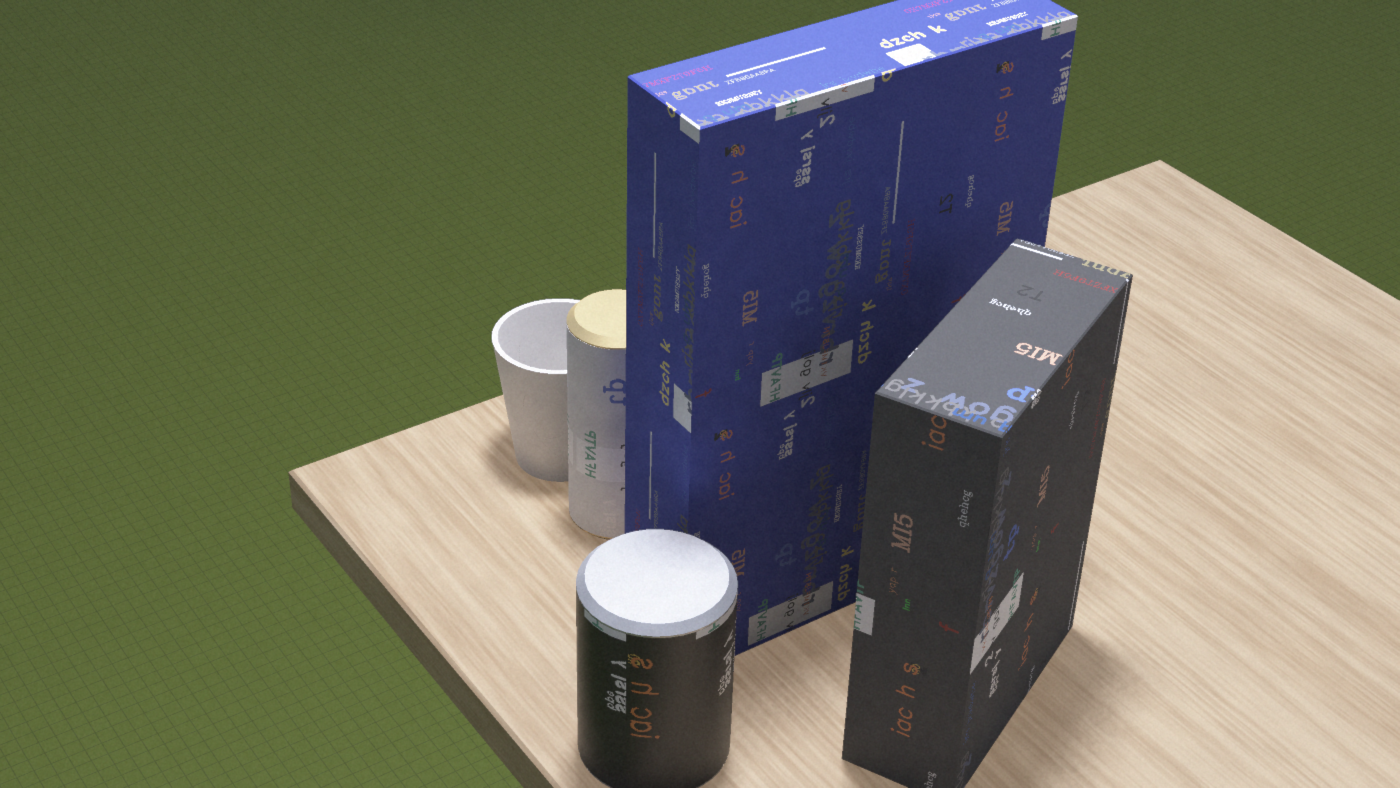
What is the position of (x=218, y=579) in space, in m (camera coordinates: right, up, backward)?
(-0.585, -0.225, -2.552)

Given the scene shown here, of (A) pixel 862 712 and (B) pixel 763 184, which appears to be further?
(A) pixel 862 712

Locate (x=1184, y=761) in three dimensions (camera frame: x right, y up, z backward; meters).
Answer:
(0.236, -0.179, -1.024)

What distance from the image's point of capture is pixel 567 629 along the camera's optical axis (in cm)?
109.0

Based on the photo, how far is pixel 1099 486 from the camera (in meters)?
1.20

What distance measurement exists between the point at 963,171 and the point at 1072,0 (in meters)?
3.10

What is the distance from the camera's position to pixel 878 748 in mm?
1001

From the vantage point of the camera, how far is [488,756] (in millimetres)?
2322

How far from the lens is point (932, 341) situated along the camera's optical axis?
0.92 meters

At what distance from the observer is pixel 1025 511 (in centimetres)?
94.0

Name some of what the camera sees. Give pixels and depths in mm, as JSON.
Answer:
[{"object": "can", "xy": [655, 660], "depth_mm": 939}]

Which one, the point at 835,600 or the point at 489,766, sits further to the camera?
the point at 489,766

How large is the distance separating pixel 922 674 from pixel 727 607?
96 mm

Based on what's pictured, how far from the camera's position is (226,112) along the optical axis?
138.51 inches

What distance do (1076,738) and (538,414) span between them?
0.34 meters

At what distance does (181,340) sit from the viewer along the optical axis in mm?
2967

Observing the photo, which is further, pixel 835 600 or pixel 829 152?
pixel 835 600

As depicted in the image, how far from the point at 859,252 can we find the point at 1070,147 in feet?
8.54
